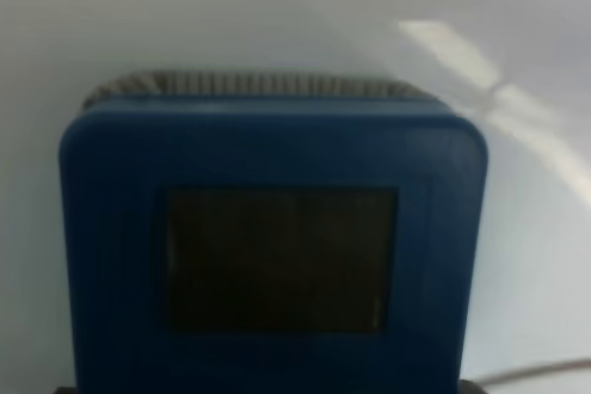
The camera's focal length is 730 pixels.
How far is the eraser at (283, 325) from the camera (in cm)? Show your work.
Real size ≈ 5.5 cm
Endpoints: (73, 325), (465, 325)
Size in pixels = 465 − 73 = 392 px
Depth = focal length × real size / size in pixels = 730 × 5.5 / 392 = 10.2 cm
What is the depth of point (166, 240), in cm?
9.8
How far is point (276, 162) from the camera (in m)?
0.096
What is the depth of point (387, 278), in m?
0.101
